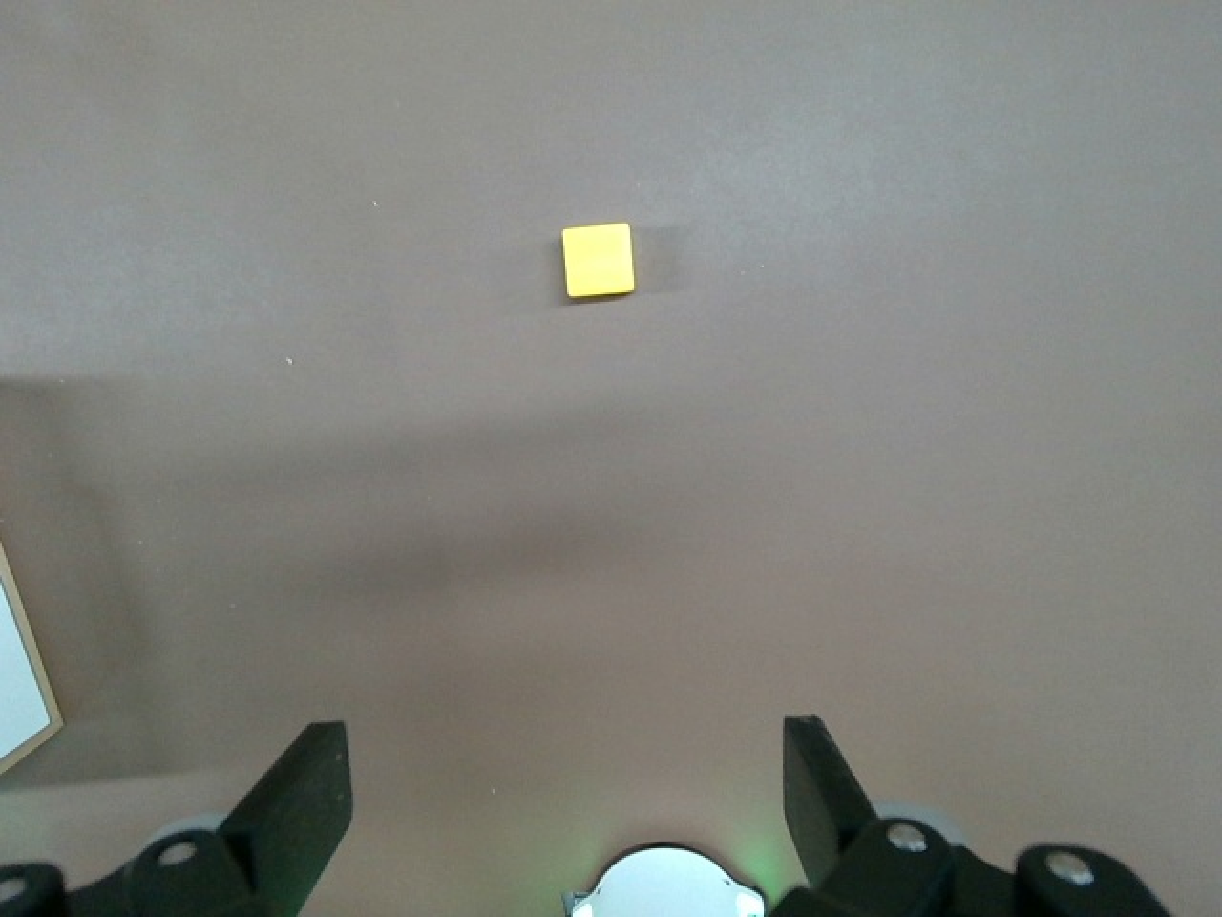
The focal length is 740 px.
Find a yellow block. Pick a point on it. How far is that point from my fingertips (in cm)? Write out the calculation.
Where the fingertips would meet: pixel (566, 730), depth ~ 16.4 cm
Yellow block: pixel (596, 249), depth ~ 55.4 cm
Ahead = object depth - fingertip depth = 55.4 - 16.4 = 39.0 cm
Right of the fingertips ~ -0.3 cm
Down from the fingertips ~ -21.9 cm
Total distance = sqrt(ahead**2 + right**2 + down**2) = sqrt(39.0**2 + (-0.3)**2 + (-21.9)**2) = 44.7 cm
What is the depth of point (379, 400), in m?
0.62
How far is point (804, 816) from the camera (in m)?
0.14
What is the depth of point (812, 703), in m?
0.67
